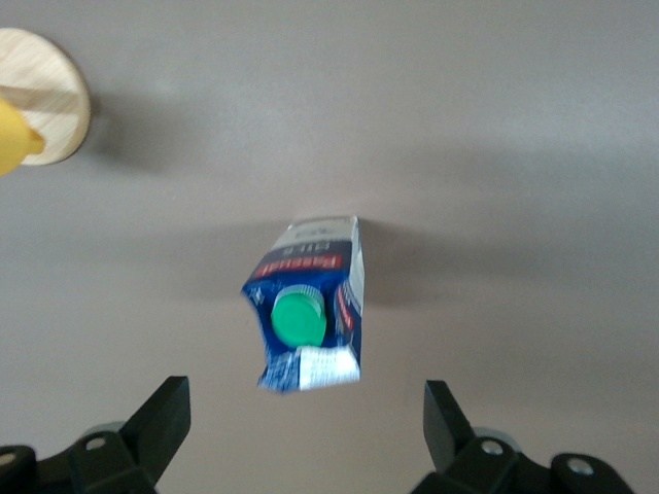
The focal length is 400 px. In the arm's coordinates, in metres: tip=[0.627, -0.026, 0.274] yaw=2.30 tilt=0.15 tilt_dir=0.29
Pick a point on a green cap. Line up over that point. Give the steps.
Green cap: pixel (299, 311)
Going straight down, the gripper lands at: (322, 331)
Error right in the image ~ -0.013 m
Error up in the image ~ 0.012 m
Image right, in the arm's axes = (cos(yaw), sin(yaw)) = (cos(2.30), sin(2.30)) = (-0.666, 0.746)
Image up, in the arm's axes = (-sin(yaw), cos(yaw)) = (-0.746, -0.666)
Move = error right * image right + error up * image up = -0.013 * (-0.666, 0.746) + 0.012 * (-0.746, -0.666) = (0.000, -0.018) m
New position = tip + move = (0.627, -0.026) + (0.000, -0.018) = (0.627, -0.044) m
Length of the move = sqrt(0.000**2 + (-0.018)**2) = 0.018 m
Lined up before the move (within 0.02 m)? 0.018 < 0.02, so yes
